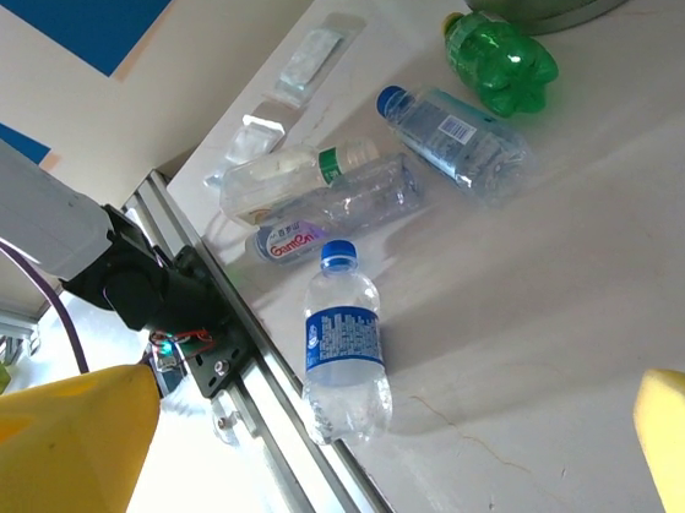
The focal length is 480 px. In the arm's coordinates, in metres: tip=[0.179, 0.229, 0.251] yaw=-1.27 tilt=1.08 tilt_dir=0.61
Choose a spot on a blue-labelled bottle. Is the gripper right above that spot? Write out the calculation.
Blue-labelled bottle: pixel (343, 342)
Spot straight below the gripper: (607, 463)
Gap right in the picture ≈ -0.151 m
Gap up in the picture ≈ 0.079 m
Picture right, in the arm's axes = (cos(yaw), sin(yaw)) = (cos(-1.27), sin(-1.27)) = (0.296, -0.955)
Picture up, in the arm's axes = (-sin(yaw), cos(yaw)) = (0.955, 0.296)
Move = gap right × picture right + gap up × picture up = -0.151 × (0.296, -0.955) + 0.079 × (0.955, 0.296) = (0.031, 0.168) m
New position = tip + move = (0.179, 0.229) + (0.031, 0.168) = (0.210, 0.397) m
Distance to move = √(0.031² + 0.168²) = 0.171 m
Lined up (within 0.02 m)? 0.171 ≥ 0.02, so no
